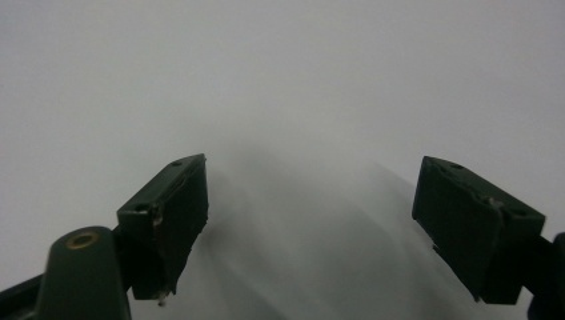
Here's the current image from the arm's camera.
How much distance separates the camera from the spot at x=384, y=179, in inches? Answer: 5.6 in
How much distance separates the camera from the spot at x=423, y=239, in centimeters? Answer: 13.2 cm
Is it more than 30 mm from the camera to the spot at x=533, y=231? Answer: Yes
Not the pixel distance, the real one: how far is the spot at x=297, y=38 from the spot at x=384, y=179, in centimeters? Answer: 10.4 cm
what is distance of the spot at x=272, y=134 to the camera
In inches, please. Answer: 5.8 in
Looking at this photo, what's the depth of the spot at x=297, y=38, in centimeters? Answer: 18.3 cm
